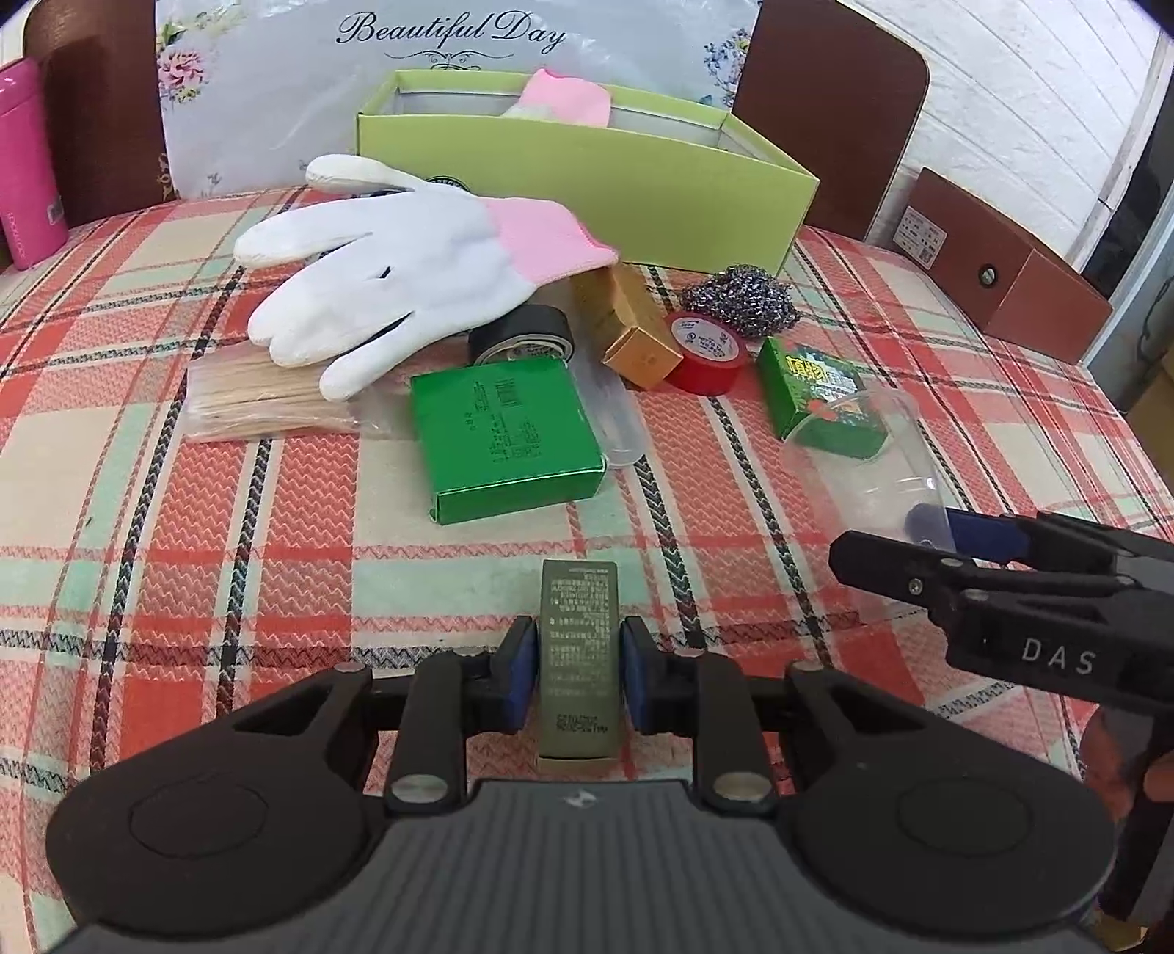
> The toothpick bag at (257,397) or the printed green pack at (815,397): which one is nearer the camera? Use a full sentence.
In this photo, of the toothpick bag at (257,397) and the printed green pack at (815,397), the one closer to the camera is the toothpick bag.
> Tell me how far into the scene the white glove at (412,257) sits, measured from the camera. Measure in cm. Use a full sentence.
The white glove at (412,257) appears at a camera distance of 19.9 cm.
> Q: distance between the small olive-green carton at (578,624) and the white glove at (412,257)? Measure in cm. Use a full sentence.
The distance from the small olive-green carton at (578,624) to the white glove at (412,257) is 15.8 cm.
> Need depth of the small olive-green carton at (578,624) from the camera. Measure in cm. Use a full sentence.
From the lens, the small olive-green carton at (578,624) is about 14.2 cm away.
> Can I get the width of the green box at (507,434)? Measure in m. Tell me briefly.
The green box at (507,434) measures 0.064 m across.
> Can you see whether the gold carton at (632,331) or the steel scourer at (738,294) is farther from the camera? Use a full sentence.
Seen from the camera, of the gold carton at (632,331) and the steel scourer at (738,294) the further one is the steel scourer.
